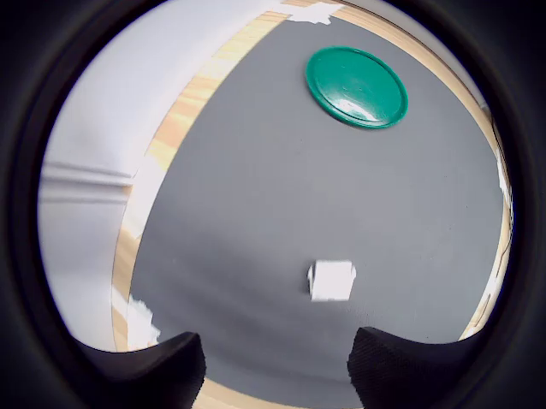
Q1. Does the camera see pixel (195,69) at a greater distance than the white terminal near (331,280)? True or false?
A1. True

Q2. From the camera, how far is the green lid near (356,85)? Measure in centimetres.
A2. 15.0 cm

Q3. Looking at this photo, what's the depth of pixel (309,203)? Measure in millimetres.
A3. 152 mm

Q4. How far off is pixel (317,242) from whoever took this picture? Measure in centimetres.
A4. 15.0 cm

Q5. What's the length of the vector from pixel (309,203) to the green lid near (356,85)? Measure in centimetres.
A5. 10.0 cm

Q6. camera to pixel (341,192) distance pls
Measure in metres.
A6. 0.151 m

